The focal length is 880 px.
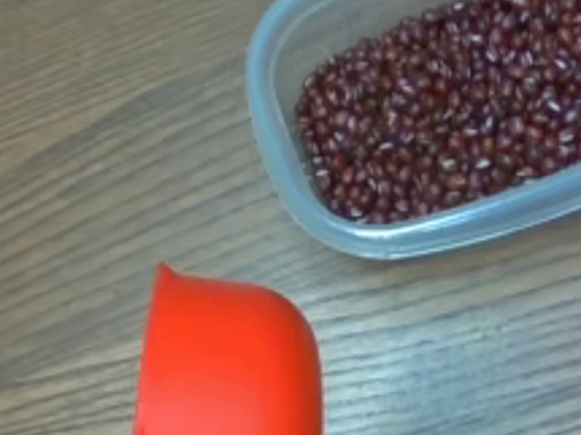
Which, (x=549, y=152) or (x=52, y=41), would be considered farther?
(x=52, y=41)

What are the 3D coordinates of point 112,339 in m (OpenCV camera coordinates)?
(-0.083, 0.056, 0.396)

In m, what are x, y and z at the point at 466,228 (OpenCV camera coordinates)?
(0.058, 0.005, 0.313)

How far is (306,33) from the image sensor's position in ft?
1.18

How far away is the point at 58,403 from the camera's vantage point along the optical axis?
391mm

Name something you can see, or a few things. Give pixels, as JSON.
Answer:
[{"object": "clear tub", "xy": [485, 60]}]

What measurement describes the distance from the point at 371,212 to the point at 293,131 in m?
0.05

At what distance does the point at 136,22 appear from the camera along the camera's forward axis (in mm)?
447

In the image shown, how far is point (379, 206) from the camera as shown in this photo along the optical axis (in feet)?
1.15

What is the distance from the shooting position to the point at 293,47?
0.36 metres

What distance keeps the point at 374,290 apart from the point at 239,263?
6.1cm

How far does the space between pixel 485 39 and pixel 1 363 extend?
255mm

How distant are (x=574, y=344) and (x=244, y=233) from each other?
0.14 m

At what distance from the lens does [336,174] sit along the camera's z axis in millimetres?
361

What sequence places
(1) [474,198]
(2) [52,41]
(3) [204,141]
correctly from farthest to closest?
(2) [52,41] > (3) [204,141] > (1) [474,198]

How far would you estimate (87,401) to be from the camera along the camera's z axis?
15.30 inches

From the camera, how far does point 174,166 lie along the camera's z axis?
1.372ft

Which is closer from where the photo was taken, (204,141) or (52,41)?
(204,141)
